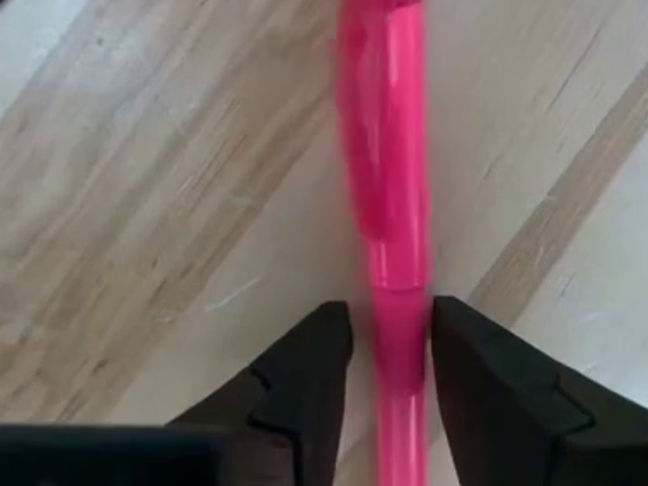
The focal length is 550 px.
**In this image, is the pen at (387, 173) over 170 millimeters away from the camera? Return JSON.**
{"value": false}

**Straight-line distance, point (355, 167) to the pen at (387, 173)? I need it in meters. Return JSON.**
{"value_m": 0.005}

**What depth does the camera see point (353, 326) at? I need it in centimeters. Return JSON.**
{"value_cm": 9.3}

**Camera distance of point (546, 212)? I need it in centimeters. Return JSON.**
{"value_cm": 9.2}

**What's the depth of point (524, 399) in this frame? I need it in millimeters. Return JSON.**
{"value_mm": 66}

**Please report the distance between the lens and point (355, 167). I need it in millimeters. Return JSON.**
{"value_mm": 88}

